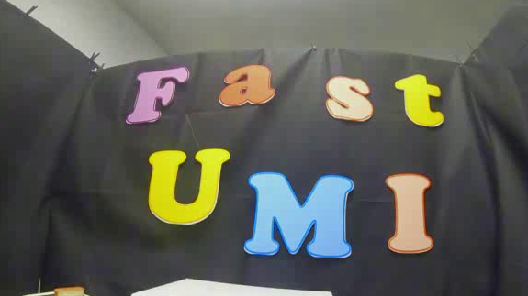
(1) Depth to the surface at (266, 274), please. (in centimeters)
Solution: 83.3 cm
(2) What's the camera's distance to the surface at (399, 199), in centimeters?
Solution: 90.3 cm
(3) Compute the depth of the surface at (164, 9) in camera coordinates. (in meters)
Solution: 2.381 m
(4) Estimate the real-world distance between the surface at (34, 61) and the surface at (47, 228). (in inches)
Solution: 34.6 in
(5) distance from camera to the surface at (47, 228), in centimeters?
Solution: 98.1 cm
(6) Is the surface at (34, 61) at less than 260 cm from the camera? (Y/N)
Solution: Y
